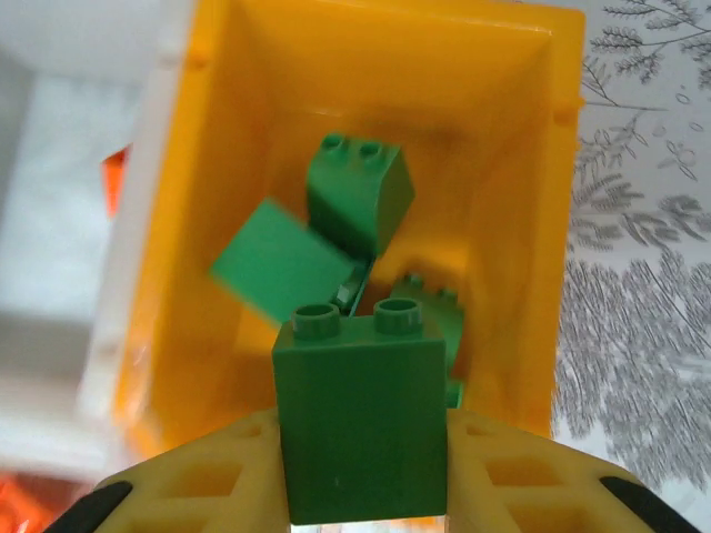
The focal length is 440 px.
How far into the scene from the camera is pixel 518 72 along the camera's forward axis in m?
0.147

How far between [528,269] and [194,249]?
0.101m

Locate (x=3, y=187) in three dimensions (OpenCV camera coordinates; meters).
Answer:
(-0.167, -0.037, 0.202)

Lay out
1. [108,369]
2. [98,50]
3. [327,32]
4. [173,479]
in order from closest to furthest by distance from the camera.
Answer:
[173,479] < [108,369] < [327,32] < [98,50]

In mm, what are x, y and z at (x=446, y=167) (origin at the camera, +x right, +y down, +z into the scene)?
(41, -46, 203)

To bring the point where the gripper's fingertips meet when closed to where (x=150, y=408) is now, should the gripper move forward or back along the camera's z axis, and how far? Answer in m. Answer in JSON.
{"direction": "forward", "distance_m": 0.029}

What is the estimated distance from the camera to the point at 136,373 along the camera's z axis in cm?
12.0

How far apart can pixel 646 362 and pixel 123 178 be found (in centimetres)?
22.5

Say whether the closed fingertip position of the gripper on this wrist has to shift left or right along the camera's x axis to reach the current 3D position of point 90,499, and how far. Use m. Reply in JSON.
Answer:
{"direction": "left", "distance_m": 0.038}

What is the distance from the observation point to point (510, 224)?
145mm

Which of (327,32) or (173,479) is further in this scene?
(327,32)

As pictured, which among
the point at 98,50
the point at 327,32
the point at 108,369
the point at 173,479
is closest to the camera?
the point at 173,479

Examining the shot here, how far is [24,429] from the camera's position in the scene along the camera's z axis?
153 mm

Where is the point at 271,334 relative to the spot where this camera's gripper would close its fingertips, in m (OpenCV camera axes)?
(-0.041, -0.005, 0.103)

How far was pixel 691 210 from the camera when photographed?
0.205 metres

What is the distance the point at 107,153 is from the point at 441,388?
0.661ft

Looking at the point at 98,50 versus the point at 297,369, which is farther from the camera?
the point at 98,50

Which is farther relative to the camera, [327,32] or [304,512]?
[327,32]

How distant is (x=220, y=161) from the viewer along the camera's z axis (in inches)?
5.62

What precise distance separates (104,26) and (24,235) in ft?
0.337

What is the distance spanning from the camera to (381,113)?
0.191m

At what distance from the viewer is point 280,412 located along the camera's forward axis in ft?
0.254

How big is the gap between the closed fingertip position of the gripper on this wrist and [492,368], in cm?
6.4

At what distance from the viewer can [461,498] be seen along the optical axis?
65mm

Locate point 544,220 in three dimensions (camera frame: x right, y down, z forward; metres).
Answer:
(0.054, -0.013, 0.126)

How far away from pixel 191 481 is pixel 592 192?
20.7 centimetres

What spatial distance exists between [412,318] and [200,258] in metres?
0.086
